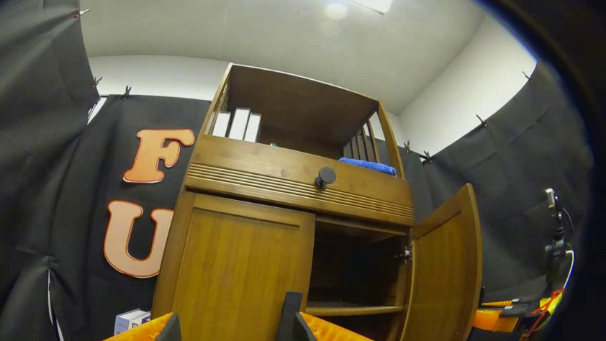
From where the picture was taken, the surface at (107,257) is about 60 cm away.
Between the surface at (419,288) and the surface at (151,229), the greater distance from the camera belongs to the surface at (151,229).
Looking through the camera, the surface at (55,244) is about 45 cm away.
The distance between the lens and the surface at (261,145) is 54 cm.
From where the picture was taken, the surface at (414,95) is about 252 cm away.
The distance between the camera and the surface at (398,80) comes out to 239 cm.
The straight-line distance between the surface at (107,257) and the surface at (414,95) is 327 cm.
